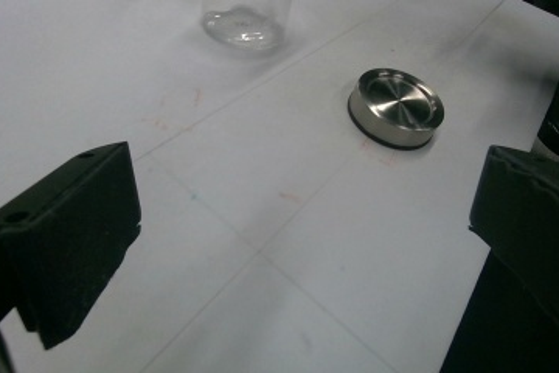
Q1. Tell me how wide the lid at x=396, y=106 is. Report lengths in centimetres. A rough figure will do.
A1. 7 centimeters

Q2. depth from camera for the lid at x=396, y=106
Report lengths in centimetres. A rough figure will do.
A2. 26 centimeters

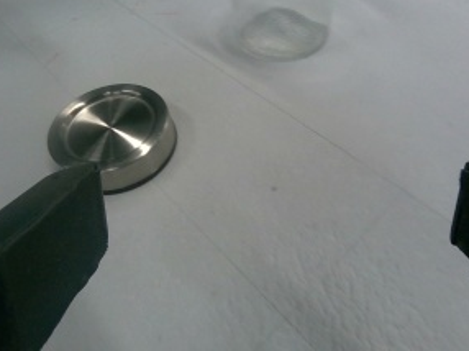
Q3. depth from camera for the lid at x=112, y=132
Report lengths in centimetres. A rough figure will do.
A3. 21 centimeters

